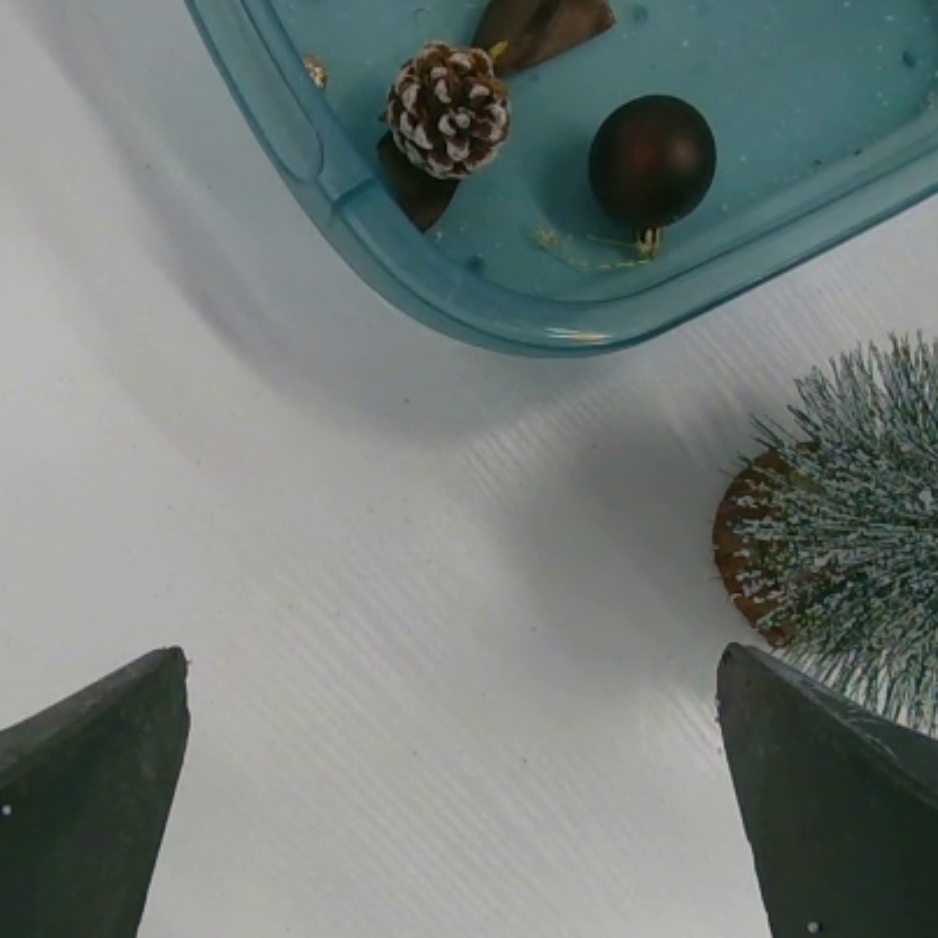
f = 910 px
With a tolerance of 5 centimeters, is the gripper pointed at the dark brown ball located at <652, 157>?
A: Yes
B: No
B
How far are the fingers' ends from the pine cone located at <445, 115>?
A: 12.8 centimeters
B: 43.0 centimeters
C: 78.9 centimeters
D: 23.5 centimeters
D
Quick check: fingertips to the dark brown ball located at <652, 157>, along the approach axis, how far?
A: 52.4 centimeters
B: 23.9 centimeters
B
